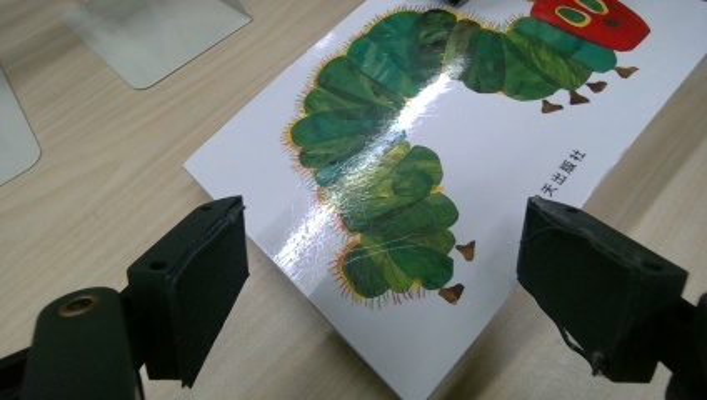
distance from camera to the spot at x=275, y=295?
A) 11.4 inches B) 5.4 inches C) 24.0 inches D) 2.6 inches
B)

What's the 3D distance the spot at x=160, y=332 to the spot at x=299, y=329?
A) 1.5 inches B) 2.9 inches
B)

depth of the spot at x=299, y=277 relative to the spot at x=160, y=332, how much more
A) 2.4 inches B) 3.5 inches C) 1.1 inches D) 1.6 inches
A)

